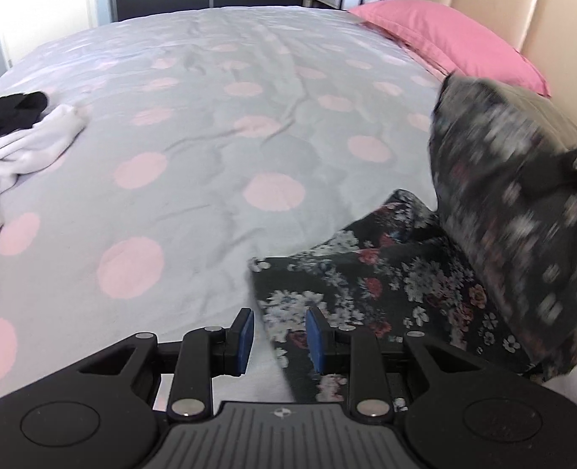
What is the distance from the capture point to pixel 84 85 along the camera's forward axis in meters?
0.551

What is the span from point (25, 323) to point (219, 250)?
0.223m

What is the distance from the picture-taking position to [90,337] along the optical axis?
0.228 metres

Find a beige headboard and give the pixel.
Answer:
[533, 13]

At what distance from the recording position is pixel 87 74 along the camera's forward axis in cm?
60.1

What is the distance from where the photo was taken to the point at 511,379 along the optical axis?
58 millimetres

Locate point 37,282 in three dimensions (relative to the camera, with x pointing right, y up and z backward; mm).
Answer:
(-266, -51, -249)

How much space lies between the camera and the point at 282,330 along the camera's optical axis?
24.2 centimetres

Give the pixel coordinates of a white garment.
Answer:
(18,148)

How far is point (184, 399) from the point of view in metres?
0.060

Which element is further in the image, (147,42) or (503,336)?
(147,42)

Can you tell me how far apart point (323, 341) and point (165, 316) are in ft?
0.653

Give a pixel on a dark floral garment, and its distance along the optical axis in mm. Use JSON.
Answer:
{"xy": [386, 288], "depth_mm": 275}

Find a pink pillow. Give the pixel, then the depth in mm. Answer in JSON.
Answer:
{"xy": [449, 39], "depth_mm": 758}

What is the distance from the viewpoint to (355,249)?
0.293 metres

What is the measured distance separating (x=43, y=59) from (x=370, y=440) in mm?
1350

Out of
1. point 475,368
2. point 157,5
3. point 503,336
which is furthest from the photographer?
point 157,5

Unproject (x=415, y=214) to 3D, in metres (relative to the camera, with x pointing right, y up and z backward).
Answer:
(0.132, 0.021, -0.306)

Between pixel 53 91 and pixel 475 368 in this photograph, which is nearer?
pixel 475 368

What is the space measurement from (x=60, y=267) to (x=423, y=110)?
690mm

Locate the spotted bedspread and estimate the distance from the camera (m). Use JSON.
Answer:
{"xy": [196, 170], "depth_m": 0.381}

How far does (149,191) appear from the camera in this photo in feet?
1.143
